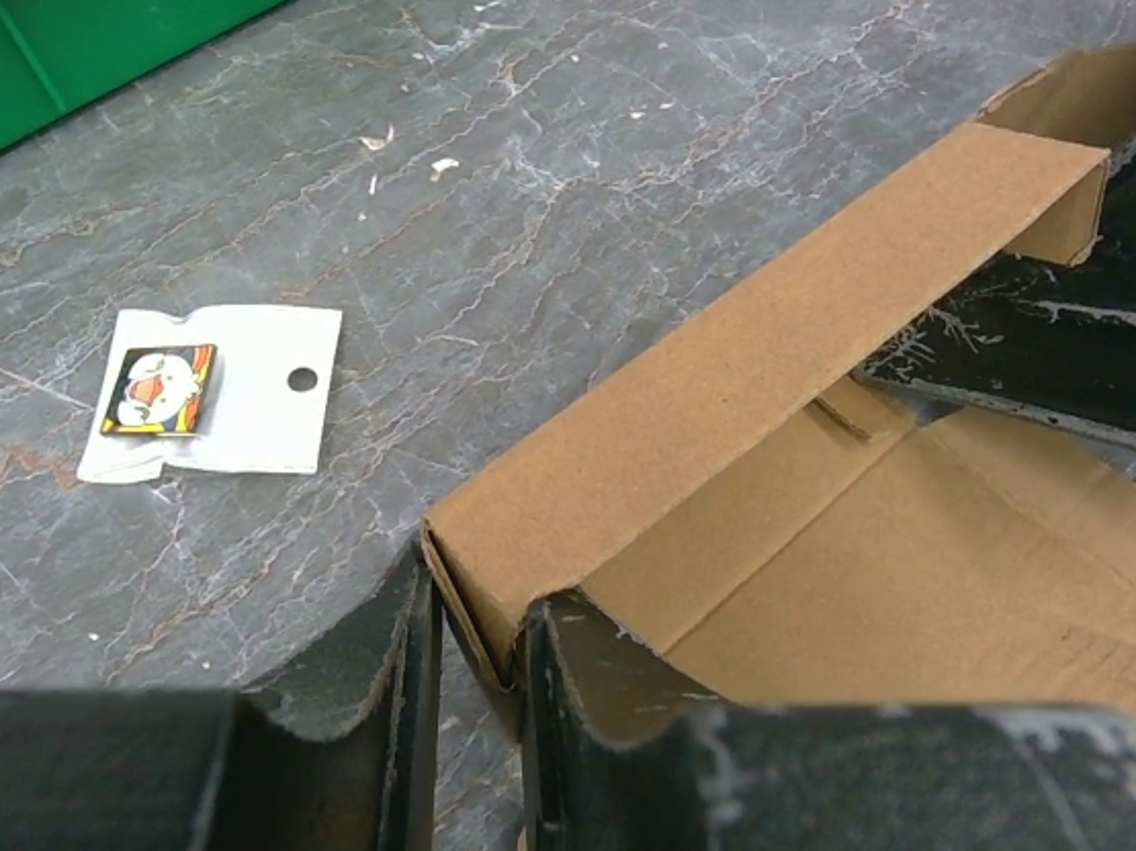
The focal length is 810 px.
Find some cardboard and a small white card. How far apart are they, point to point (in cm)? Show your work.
Cardboard: at (805, 545), depth ≈ 19.1 cm
Small white card: at (265, 391), depth ≈ 20.9 cm
Difference in the image plane ≈ 13.9 cm
Depth difference = 20.9 - 19.1 = 1.8 cm
Straight-line distance = √(difference in the image plane² + depth difference²) = √(13.9² + 1.8²) = 14.0 cm
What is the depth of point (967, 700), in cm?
3.4
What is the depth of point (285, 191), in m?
0.249
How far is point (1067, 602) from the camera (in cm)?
18.2
